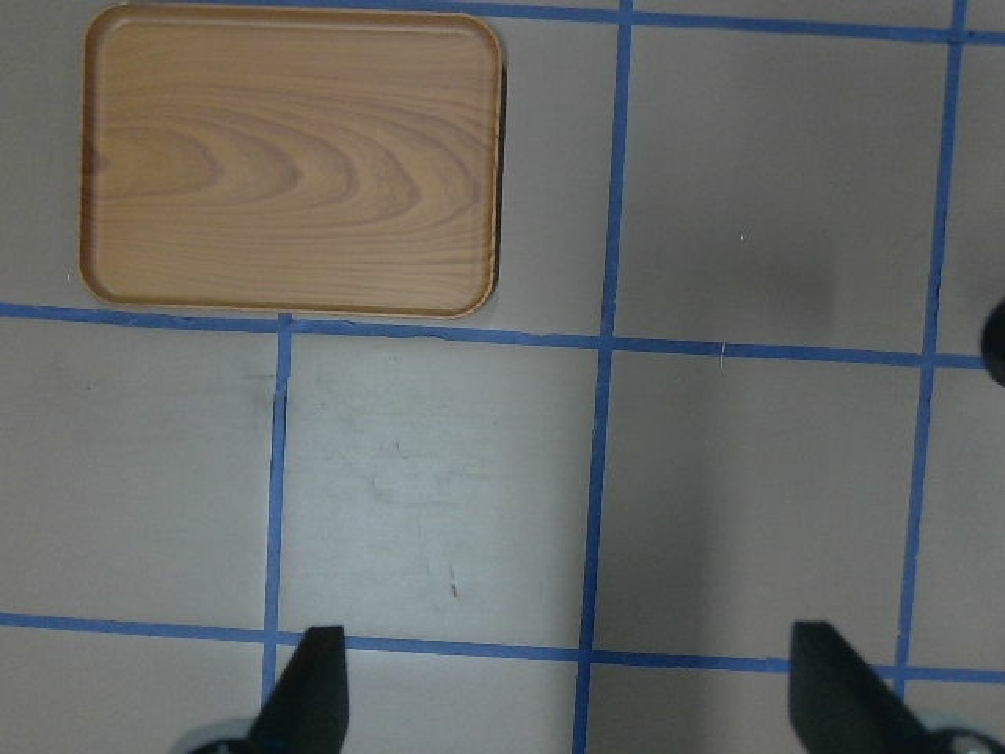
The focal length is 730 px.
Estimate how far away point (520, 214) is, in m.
0.538
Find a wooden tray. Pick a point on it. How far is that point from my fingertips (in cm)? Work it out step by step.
Where the fingertips would meet: at (562, 640), depth ≈ 16.0 cm
Wooden tray: at (291, 162), depth ≈ 53.7 cm
Forward = object depth - fingertip depth = 53.7 - 16.0 = 37.7 cm
Right of the fingertips ≈ -17.3 cm
Down from the fingertips ≈ -21.6 cm
Total distance = √(forward² + right² + down²) = √(37.7² + (-17.3)² + (-21.6)²) = 46.8 cm
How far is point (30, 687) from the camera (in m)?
0.557
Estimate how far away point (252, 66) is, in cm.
53.4
